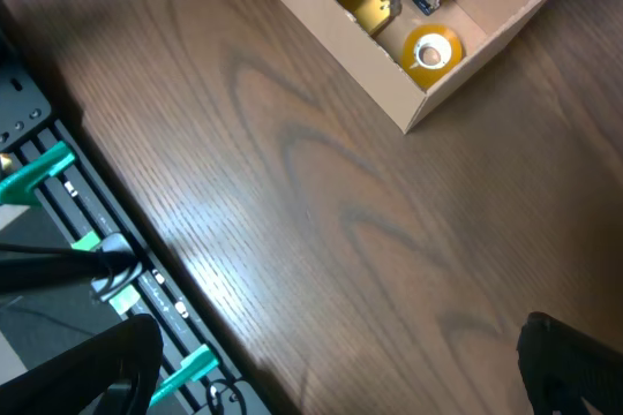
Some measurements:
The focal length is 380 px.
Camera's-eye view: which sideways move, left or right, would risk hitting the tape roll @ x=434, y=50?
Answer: right
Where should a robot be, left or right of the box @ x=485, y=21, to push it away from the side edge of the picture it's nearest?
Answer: right
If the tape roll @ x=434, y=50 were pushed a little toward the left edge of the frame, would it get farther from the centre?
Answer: no
